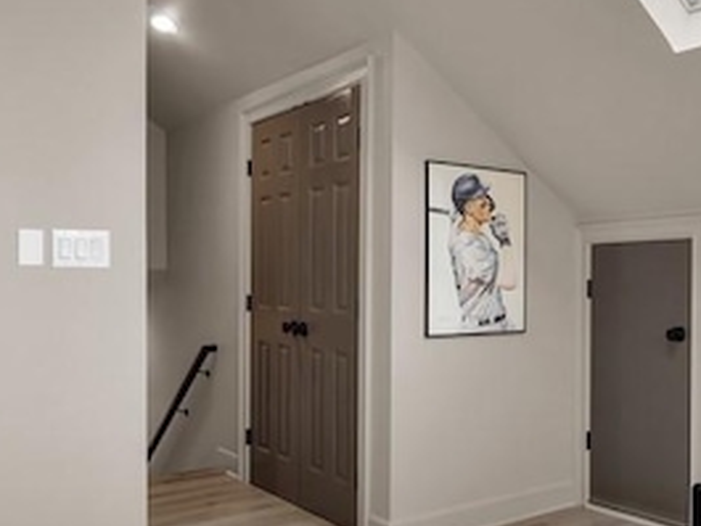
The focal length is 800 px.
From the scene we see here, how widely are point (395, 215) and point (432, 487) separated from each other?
131cm

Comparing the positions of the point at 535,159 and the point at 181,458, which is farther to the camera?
the point at 181,458

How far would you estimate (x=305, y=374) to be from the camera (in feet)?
14.6

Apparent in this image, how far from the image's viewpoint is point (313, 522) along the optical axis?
4.15 metres

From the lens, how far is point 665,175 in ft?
11.7

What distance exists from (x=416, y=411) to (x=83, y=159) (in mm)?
1778

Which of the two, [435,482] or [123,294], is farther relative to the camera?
[435,482]

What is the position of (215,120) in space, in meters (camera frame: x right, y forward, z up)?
(-0.84, 5.55, 0.93)

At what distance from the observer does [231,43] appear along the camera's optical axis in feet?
15.4

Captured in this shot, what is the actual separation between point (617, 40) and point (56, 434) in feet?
8.25

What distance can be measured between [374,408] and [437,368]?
0.35m

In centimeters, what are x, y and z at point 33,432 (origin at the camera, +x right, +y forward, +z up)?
(-103, 289, -58)

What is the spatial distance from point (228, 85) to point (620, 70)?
8.83ft

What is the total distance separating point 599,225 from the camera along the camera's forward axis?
4199 millimetres

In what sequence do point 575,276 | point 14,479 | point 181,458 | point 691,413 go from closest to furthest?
1. point 14,479
2. point 691,413
3. point 575,276
4. point 181,458

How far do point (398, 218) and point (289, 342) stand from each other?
1264 mm

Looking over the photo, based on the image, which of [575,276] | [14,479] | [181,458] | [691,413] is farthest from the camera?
[181,458]

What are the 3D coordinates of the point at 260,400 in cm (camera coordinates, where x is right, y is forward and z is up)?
(-51, 496, -84)

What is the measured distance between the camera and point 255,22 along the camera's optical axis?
14.3ft

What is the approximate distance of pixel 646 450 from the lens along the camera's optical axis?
3905mm

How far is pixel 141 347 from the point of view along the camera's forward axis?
10.1 ft

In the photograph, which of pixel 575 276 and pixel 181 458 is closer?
pixel 575 276

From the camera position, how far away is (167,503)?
4.57 meters
